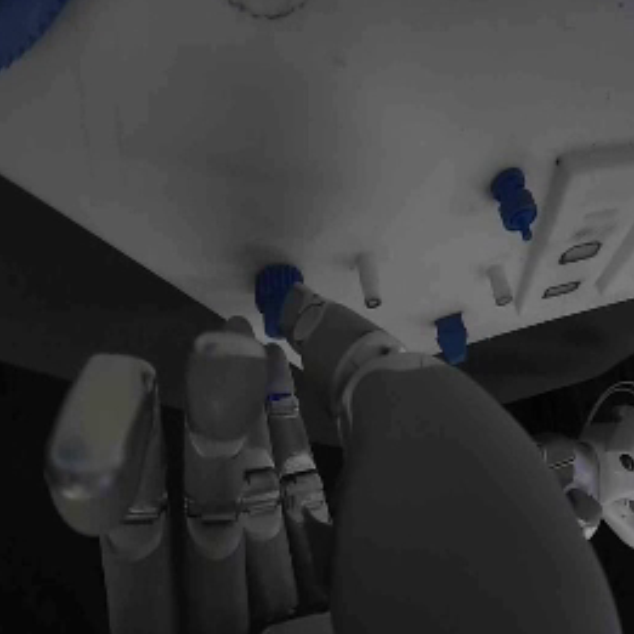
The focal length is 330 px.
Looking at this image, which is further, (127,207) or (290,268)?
(290,268)

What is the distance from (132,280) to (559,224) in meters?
0.18

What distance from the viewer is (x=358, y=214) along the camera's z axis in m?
0.12

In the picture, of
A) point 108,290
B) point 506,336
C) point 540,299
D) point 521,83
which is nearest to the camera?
point 521,83

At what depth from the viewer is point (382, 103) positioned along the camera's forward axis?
0.09 metres

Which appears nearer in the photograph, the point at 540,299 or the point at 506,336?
the point at 540,299

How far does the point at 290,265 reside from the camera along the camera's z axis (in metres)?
0.14

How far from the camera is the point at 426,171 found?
0.11m

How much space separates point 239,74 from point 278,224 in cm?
5.1

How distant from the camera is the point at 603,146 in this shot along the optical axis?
0.304 feet

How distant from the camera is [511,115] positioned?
0.291ft

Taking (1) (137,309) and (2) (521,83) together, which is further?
(1) (137,309)

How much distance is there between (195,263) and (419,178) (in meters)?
0.09

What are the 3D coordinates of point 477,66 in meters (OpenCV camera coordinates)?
(0.041, -0.058, 0.077)

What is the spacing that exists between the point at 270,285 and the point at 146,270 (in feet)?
0.17

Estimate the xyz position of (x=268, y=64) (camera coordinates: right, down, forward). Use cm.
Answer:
(-1.3, -5.0, 7.5)

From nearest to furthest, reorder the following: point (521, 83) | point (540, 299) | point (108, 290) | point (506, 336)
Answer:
point (521, 83) → point (108, 290) → point (540, 299) → point (506, 336)

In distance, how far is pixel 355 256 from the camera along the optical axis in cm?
14.5

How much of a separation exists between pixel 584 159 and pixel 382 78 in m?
0.08

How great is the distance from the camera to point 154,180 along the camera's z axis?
0.308ft

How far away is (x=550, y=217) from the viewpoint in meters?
0.12

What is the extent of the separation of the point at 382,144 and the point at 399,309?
0.10 meters

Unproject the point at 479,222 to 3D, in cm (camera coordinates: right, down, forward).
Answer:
(7.0, -3.6, 13.3)
